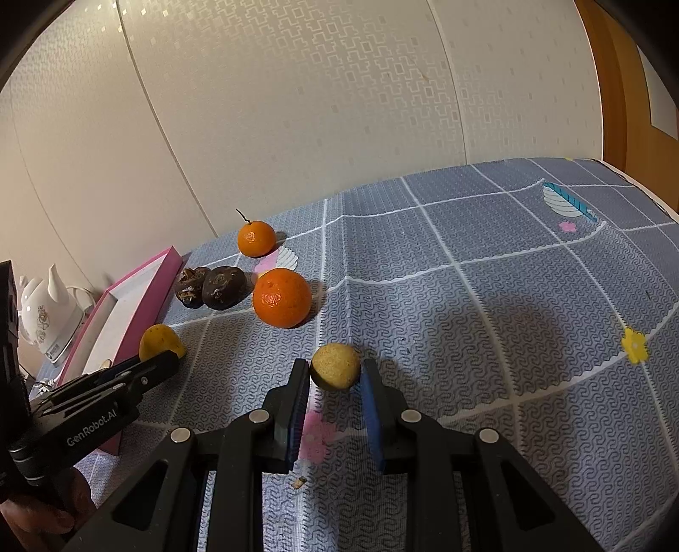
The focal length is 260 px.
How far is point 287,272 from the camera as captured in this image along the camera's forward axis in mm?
164

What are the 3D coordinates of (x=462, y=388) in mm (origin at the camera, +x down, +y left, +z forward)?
(44, -61, 109)

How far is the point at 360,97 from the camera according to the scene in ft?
0.81

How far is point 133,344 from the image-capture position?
19.7cm

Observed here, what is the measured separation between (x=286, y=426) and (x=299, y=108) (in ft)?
1.06

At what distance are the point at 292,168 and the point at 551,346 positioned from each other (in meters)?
0.33

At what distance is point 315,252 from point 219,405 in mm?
154

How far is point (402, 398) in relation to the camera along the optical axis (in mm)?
90

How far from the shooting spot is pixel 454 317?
5.51 inches

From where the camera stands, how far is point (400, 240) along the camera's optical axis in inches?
8.35

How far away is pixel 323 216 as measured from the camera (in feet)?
0.94

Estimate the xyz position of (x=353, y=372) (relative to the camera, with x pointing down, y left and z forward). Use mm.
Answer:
(34, -8, 113)

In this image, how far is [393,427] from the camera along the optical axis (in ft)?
0.24

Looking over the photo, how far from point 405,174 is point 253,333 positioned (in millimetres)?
280

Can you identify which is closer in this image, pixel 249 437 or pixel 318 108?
pixel 249 437

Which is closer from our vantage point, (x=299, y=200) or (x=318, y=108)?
(x=318, y=108)

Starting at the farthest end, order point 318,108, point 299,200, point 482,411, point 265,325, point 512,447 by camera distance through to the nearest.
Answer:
point 299,200 → point 318,108 → point 265,325 → point 482,411 → point 512,447
